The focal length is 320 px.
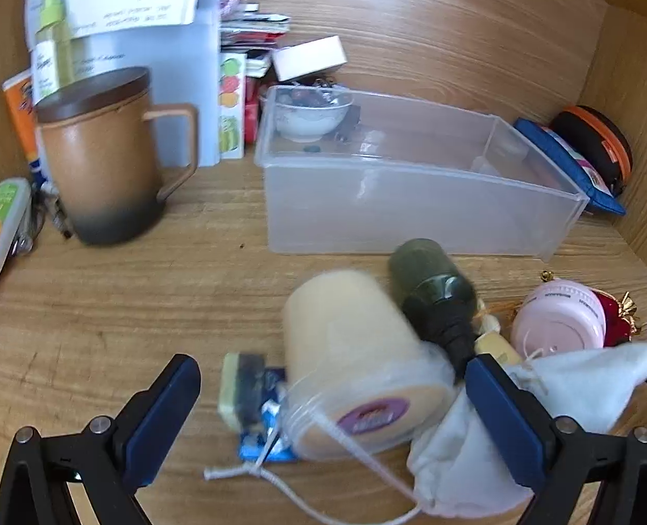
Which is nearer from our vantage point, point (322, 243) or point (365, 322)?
point (365, 322)

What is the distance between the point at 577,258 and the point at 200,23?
426mm

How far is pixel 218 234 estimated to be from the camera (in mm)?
223

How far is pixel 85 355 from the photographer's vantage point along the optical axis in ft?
0.462

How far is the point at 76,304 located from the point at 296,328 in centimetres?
15.8

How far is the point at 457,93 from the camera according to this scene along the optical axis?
1.251 ft

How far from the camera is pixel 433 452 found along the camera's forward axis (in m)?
0.099

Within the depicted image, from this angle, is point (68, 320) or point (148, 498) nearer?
point (148, 498)

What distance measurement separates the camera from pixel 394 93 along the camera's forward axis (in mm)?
380

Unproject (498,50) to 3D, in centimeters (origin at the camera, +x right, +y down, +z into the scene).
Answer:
(24.7, -30.5, 32.9)

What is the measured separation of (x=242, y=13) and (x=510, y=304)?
0.361 metres

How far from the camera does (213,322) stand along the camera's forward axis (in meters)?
0.172

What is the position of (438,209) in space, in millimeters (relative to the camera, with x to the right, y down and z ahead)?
(74, -35, 196)

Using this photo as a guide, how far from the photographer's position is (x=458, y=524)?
0.102 meters

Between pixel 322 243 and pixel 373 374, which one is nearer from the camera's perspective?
pixel 373 374

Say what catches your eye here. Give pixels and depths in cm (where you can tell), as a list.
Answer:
- clear plastic bin (411, 191)
- brown lidded mug (100, 155): 15.2 cm
- dark green bottle (432, 289): 15.6 cm
- pink round case (559, 320): 13.4 cm
- white file holder (137, 35): 18.9 cm
- cream tub (360, 362): 9.7 cm

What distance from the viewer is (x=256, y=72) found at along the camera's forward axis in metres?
0.255

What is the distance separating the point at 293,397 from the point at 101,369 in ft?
0.400
